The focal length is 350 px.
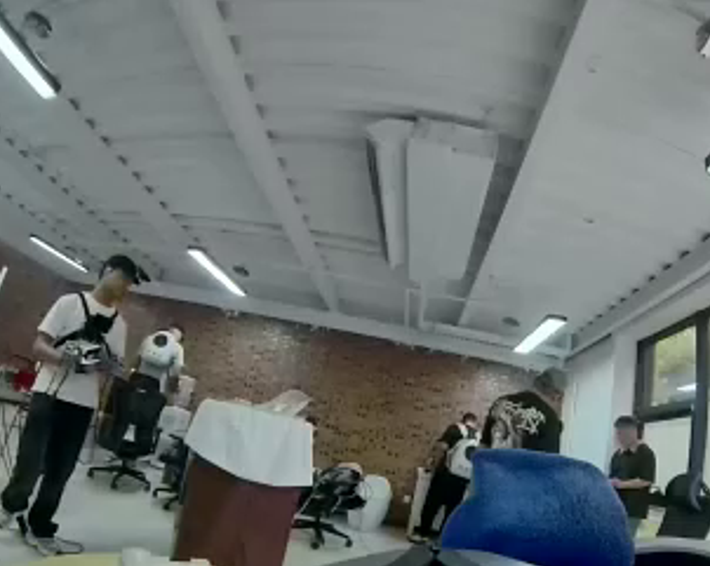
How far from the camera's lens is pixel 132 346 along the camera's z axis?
17.642 feet

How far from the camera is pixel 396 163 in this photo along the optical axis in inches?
85.30

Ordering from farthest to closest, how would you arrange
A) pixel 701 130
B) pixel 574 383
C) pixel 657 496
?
pixel 574 383 → pixel 657 496 → pixel 701 130

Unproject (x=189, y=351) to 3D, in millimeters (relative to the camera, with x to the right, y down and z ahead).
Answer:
(-2492, 917, 5181)

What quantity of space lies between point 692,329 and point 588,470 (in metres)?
3.57

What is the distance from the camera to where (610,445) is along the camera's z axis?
2.58 meters

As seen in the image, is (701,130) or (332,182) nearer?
(701,130)

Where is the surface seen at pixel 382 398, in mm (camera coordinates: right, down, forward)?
(327, 1488, 4463)

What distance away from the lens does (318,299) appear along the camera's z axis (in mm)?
5128

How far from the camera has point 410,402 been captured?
4381mm

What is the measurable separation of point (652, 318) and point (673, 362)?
475 mm

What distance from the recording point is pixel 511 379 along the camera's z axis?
14.284 ft

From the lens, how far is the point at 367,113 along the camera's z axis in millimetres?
2290

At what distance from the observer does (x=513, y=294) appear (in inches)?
142.48

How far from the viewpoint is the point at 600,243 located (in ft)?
8.18

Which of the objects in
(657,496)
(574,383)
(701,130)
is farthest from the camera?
(574,383)

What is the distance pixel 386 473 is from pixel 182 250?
3.89 m

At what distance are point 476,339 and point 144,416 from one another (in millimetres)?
3991

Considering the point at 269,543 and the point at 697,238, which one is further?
the point at 697,238

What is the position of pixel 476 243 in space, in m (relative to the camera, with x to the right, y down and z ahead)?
(1.045, -0.382, 3.064)

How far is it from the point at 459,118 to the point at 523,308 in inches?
99.96

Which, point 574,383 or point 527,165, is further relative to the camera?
point 574,383

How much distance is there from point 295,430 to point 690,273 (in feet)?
9.78
